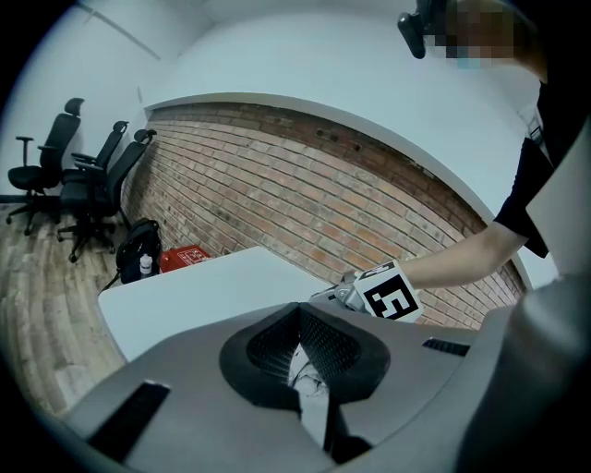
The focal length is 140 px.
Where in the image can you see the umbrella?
(305, 369)

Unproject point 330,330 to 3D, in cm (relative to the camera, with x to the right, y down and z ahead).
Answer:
(1.9, 5.4, 6.9)

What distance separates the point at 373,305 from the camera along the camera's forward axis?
0.151 metres

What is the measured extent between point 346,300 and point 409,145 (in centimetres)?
62.9

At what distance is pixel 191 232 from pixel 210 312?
2.497 ft

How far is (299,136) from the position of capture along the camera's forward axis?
1.974ft

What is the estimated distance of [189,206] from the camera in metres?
0.756

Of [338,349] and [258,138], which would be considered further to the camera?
[258,138]

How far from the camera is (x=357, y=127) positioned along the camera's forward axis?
1.571ft

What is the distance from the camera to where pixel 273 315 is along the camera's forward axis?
0.084 metres

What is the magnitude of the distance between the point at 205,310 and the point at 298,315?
21.7cm

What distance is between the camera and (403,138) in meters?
0.391

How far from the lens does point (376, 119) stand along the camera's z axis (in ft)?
1.313

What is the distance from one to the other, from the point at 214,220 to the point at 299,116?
28.40 inches

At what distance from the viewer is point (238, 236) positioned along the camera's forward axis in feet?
2.259

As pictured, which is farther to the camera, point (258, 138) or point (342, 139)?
point (258, 138)

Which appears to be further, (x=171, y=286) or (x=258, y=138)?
(x=258, y=138)

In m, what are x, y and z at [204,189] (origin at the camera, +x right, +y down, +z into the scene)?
(-0.548, -0.272, 0.725)
